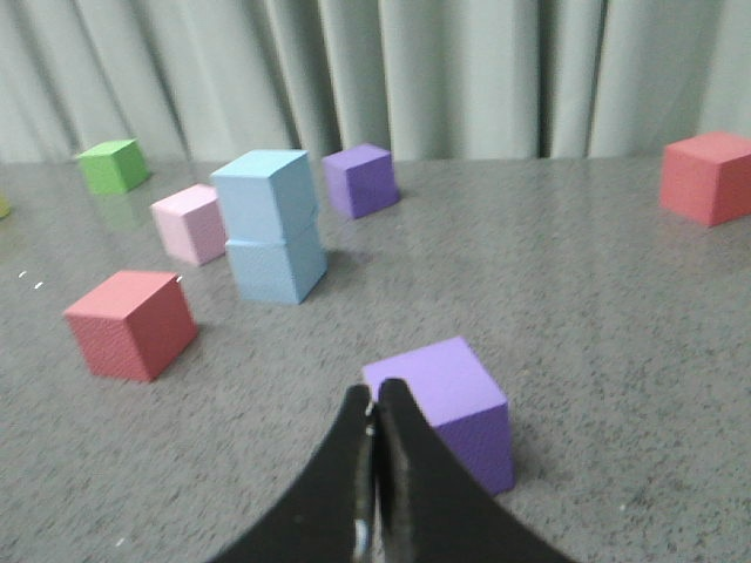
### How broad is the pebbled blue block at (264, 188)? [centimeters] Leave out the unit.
8.2

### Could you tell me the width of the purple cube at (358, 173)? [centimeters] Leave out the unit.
7.7

